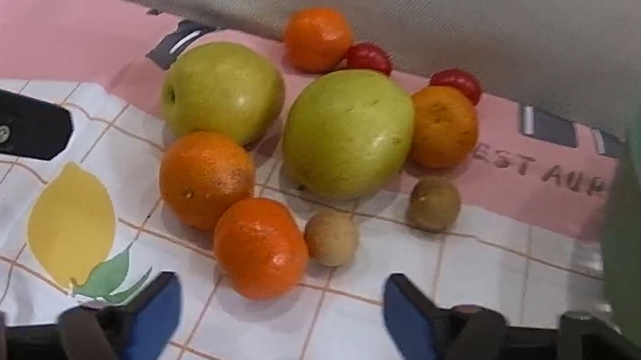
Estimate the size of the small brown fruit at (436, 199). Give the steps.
True size ≈ 2.8 cm
Edge pixels: (426, 231), (443, 179)
Size in pixels = sqrt((443 - 426)^2 + (231 - 179)^2) = 55 px
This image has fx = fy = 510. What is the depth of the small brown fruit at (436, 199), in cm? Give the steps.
Depth = focal length * true size / size in pixels = 510 * 2.8 / 55 = 26.0 cm
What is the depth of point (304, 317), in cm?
21.6
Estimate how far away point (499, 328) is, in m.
0.086
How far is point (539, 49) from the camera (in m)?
0.303
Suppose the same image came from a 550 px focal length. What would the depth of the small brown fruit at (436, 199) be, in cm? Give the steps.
Depth = focal length * true size / size in pixels = 550 * 2.8 / 55 = 28.0 cm
